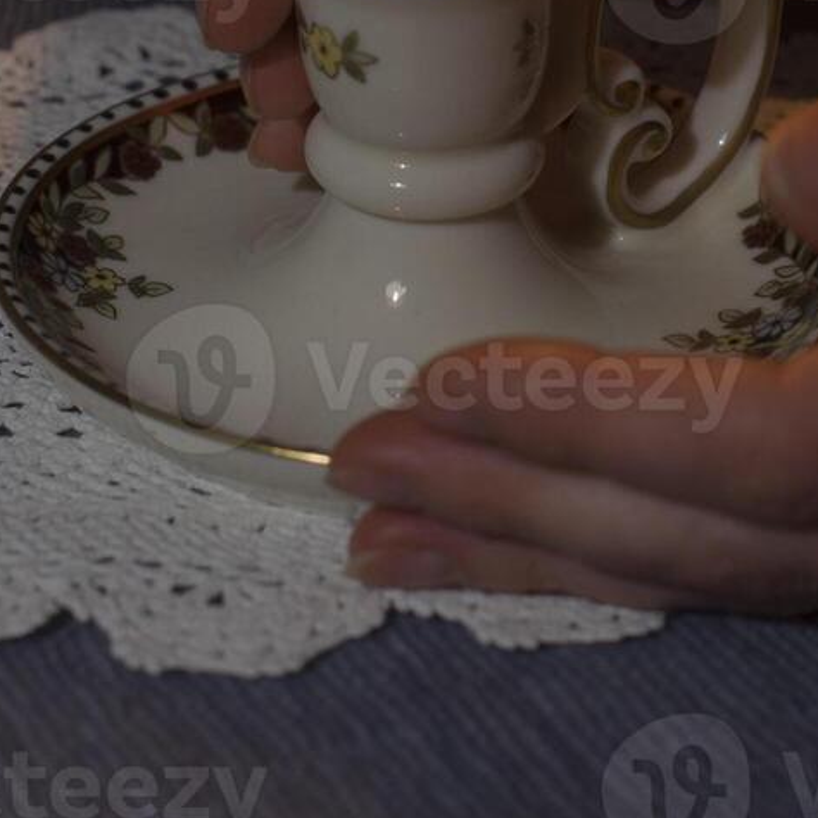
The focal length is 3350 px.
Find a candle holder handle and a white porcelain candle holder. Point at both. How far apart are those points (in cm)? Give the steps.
Candle holder handle: at (649, 121), depth ~ 50.7 cm
White porcelain candle holder: at (411, 209), depth ~ 46.9 cm
Gap across the image ~ 3.6 cm
Depth gap = 50.7 - 46.9 = 3.8 cm
Distance = sqrt(gap across the image**2 + depth gap**2) = sqrt(3.6**2 + 3.8**2) = 5.2 cm
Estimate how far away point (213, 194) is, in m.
0.525
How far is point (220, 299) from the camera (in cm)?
48.7
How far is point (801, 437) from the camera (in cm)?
42.2
